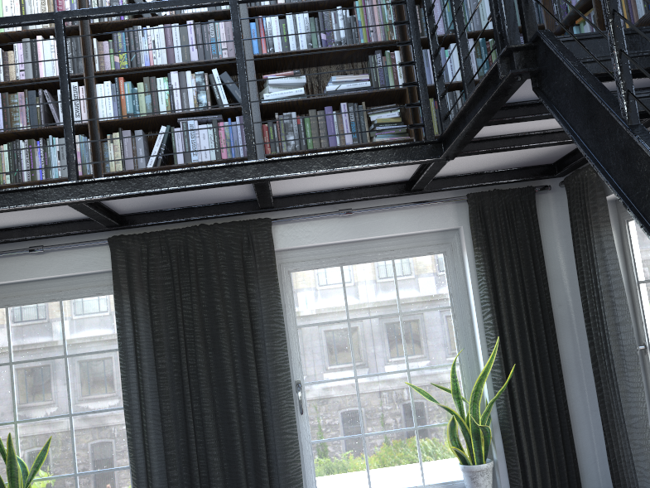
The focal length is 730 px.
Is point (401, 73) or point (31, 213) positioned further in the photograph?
point (401, 73)

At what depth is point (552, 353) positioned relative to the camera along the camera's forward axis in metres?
4.19

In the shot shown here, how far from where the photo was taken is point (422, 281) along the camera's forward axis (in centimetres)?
449

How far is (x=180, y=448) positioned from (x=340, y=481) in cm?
96

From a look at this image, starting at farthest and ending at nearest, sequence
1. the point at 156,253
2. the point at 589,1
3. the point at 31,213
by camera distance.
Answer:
the point at 156,253, the point at 31,213, the point at 589,1

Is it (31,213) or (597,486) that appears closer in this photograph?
(31,213)

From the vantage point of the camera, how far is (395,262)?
14.7 feet

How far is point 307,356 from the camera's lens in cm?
440

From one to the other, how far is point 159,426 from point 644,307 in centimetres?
272

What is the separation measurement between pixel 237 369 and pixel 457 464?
1436 millimetres

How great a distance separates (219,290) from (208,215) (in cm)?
44

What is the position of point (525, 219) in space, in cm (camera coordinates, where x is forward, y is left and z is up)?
(432, -118, 15)

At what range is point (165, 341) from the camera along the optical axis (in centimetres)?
414

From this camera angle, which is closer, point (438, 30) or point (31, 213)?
point (31, 213)

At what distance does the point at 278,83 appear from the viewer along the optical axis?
4.17 metres

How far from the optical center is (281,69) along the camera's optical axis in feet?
14.5

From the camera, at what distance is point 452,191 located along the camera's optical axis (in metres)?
4.41

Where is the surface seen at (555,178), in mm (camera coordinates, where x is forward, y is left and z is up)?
(4445, -1395, 397)

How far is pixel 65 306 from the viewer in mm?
4384

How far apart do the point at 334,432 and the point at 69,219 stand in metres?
1.98

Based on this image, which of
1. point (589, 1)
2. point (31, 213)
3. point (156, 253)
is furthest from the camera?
point (156, 253)

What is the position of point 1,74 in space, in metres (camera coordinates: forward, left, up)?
(4.12, 1.82, 0.95)

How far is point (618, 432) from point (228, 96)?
2.88m
